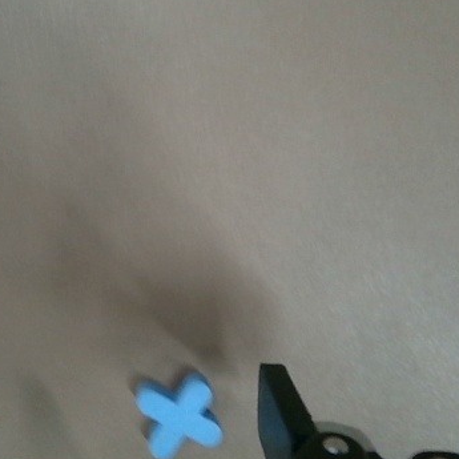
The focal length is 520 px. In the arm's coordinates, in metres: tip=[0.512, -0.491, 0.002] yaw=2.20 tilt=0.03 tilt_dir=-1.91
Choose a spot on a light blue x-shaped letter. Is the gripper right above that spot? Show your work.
Light blue x-shaped letter: pixel (178, 417)
Spot straight below the gripper: (125, 386)
Error right in the picture: about 0.017 m
Error up in the picture: about -0.007 m
Picture right, in the arm's axes = (cos(yaw), sin(yaw)) = (cos(2.20), sin(2.20)) = (-0.589, 0.808)
Picture up, in the arm's axes = (-sin(yaw), cos(yaw)) = (-0.808, -0.589)
Move = error right * picture right + error up * picture up = 0.017 * (-0.589, 0.808) + (-0.007) * (-0.808, -0.589) = (-0.004, 0.018) m
Goal = tip + move = (0.512, -0.491) + (-0.004, 0.018) = (0.508, -0.473) m
Distance to move = sqrt((-0.004)^2 + 0.018^2) = 0.018 m
Lined up (within 0.02 m)? 0.018 < 0.02, so yes
